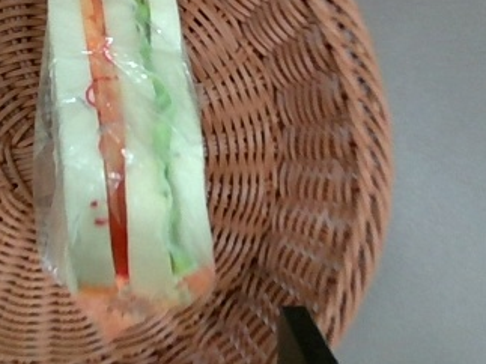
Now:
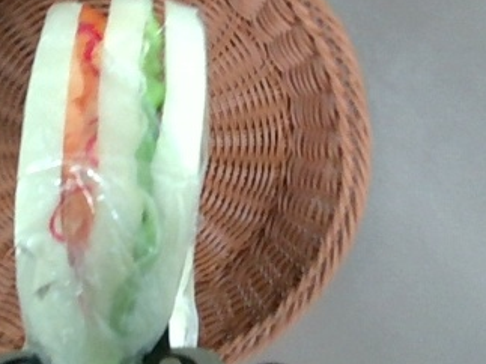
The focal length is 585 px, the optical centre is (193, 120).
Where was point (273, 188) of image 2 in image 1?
[263, 206]
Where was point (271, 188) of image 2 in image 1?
[262, 206]
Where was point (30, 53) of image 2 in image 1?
out of view
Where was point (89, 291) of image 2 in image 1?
moved
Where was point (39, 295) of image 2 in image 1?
moved
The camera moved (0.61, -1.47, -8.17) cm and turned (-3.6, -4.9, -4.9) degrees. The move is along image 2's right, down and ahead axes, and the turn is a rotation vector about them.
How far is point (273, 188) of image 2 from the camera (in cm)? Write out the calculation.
Same point in image 1: (263, 206)
Lens distortion: small
Without the rotation = (263, 206) rotated by (3.6, 4.9, 4.9) degrees = (307, 177)
Parallax in x = 307 - 273 = 34 px
Pixels from centre = 307 - 193 = 114 px
Depth = (focal length * move right - pixels from centre * move ahead) / parallax = (585 * 0.61 - 114 * (-8.17)) / 34 = (356.85 - (-931.38)) / 34 = 1288.23 / 34 = 37.9 cm
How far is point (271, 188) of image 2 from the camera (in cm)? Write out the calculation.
Same point in image 1: (262, 206)
Lens distortion: small
Without the rotation = (262, 206) rotated by (3.6, 4.9, 4.9) degrees = (306, 177)
Parallax in x = 306 - 271 = 35 px
Pixels from centre = 306 - 193 = 113 px
Depth = (focal length * move right - pixels from centre * move ahead) / parallax = (585 * 0.61 - 113 * (-8.17)) / 35 = (356.85 - (-923.21)) / 35 = 1280.06 / 35 = 36.6 cm
